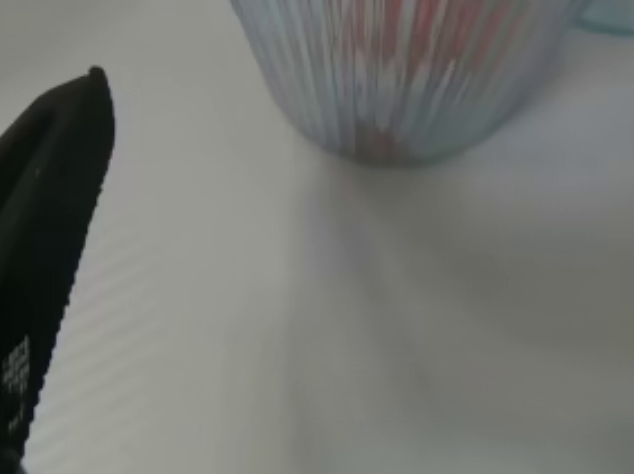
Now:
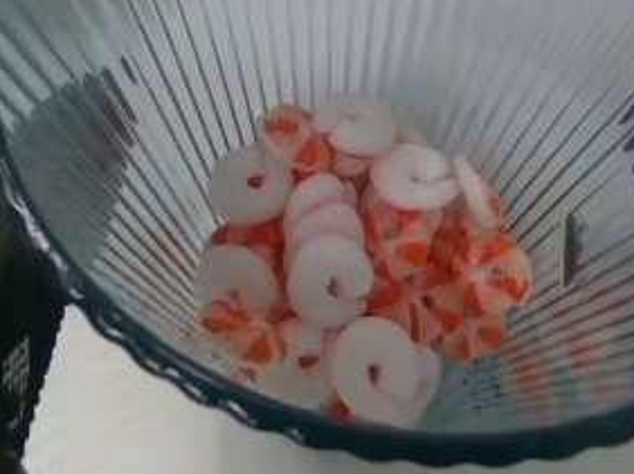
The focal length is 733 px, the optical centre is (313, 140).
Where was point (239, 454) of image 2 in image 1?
[286, 186]
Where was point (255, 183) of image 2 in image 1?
out of view
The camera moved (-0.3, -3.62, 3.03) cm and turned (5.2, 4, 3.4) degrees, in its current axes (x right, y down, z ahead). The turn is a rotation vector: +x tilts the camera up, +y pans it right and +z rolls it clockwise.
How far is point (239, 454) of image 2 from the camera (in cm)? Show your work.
Match in image 1: (286, 186)
Lens distortion: small
Corrected for the turn = (286, 186) rotated by (-5.2, -4, -3.4) degrees = (239, 257)
Parallax in y = 257 - 454 = -197 px
Pixels from centre = 257 - 140 = 117 px
Depth = (focal length × move down - pixels from centre × move ahead) / parallax = (733 × (-3.62) - 117 × 3.03) / (-197) = (-2653.46 - 354.51) / (-197) = -3007.97 / (-197) = 15.3 cm
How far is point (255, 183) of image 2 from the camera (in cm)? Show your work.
Match in image 1: out of view, so can't triangulate
Depth ≈ 13.8 cm
